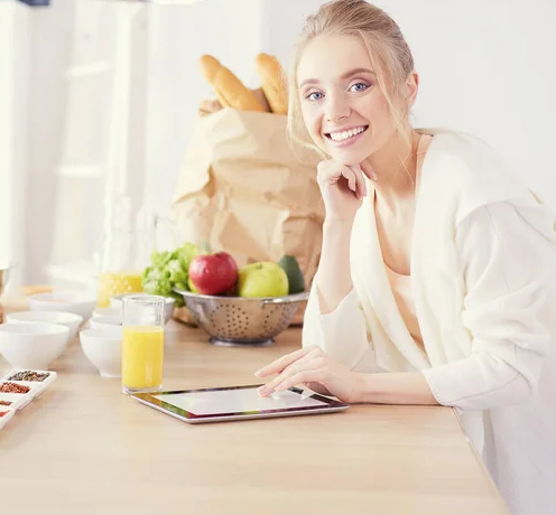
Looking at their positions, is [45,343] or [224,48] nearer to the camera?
[45,343]

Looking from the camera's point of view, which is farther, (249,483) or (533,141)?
(533,141)

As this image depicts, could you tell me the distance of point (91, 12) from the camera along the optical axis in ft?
12.2

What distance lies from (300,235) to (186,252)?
0.95ft

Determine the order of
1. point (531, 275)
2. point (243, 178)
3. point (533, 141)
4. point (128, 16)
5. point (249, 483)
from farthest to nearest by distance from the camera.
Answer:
point (128, 16), point (533, 141), point (243, 178), point (531, 275), point (249, 483)

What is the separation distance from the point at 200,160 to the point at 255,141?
143 mm

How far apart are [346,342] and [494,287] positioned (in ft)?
1.08

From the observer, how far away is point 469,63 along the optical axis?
3023 mm

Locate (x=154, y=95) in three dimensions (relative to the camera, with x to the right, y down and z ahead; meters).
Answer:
(-0.45, -0.59, 3.53)

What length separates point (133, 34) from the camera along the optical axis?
353 cm

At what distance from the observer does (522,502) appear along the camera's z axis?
1.54 m

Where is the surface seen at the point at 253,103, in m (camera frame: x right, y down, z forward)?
(-0.05, -0.34, 2.15)

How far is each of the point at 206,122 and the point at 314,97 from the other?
0.54 meters

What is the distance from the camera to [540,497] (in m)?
1.55

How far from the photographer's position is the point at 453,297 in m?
1.50

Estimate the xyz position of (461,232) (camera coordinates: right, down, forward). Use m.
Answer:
(0.28, -0.04, 1.45)

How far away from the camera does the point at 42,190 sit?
3893mm

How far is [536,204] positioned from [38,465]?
0.83m

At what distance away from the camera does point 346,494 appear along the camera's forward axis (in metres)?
1.00

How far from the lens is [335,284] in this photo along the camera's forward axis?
168 cm

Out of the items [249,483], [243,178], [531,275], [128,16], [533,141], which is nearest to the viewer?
[249,483]

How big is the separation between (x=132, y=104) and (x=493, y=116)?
1325 mm

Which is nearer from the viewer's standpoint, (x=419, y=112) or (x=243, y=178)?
(x=243, y=178)
